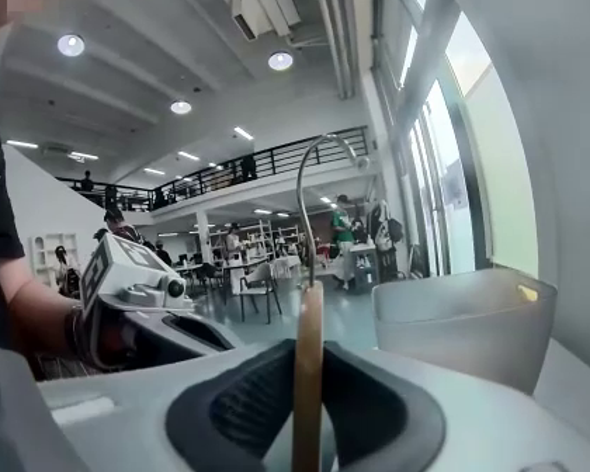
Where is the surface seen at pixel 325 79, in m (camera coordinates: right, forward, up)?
(0.688, 4.449, 3.843)

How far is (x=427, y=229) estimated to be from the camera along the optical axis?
2.785 m

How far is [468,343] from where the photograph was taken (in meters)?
0.264

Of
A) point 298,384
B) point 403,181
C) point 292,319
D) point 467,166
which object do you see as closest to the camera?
point 298,384

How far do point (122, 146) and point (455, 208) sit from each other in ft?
29.066

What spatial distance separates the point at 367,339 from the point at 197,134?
6.109 meters

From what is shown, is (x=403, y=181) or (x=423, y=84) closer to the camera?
(x=423, y=84)

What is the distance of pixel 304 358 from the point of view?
92mm

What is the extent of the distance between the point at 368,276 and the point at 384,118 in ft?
10.319

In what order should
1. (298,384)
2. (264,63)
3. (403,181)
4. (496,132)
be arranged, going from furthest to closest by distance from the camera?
(264,63) → (403,181) → (496,132) → (298,384)

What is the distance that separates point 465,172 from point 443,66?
3.091ft

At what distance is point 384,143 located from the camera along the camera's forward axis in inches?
149.76

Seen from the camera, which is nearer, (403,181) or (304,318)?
(304,318)

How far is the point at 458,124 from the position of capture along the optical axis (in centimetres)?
128.2

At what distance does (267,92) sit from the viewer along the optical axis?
477.5 cm

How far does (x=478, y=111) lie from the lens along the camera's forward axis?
1052 mm

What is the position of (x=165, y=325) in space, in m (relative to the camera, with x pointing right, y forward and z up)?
(-0.092, 0.133, -0.063)

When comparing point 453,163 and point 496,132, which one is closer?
point 496,132

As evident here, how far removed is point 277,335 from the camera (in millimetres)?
2367

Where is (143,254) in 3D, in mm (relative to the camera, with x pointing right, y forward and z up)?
(-148, 185, -19)

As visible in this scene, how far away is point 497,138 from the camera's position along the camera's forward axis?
91.7 centimetres

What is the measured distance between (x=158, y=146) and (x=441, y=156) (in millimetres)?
6987

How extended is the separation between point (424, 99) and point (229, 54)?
14.902ft
